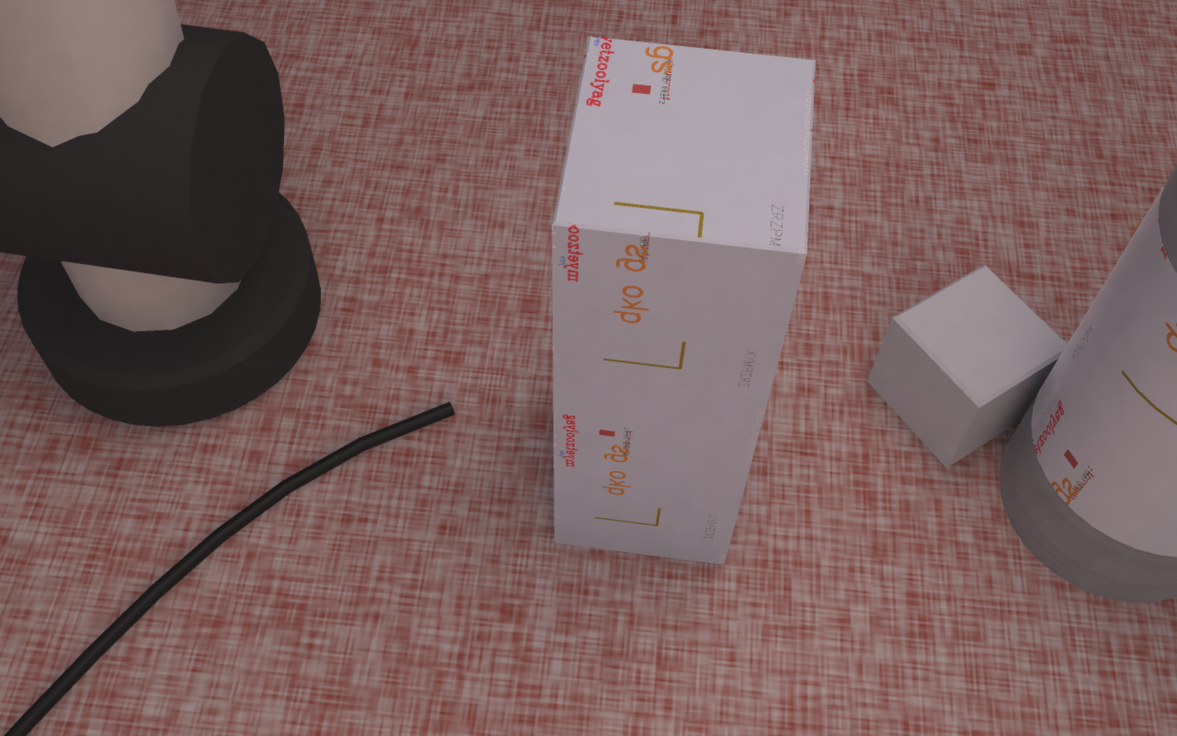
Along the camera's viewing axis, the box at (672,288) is 12.9 inches out.
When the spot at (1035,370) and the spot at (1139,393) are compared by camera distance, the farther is the spot at (1035,370).
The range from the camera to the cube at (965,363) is 18.0 inches.
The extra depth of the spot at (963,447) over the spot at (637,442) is 3.3 inches.
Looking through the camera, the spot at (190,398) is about 18.7 inches away.
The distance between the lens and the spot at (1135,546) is 16.8 inches.
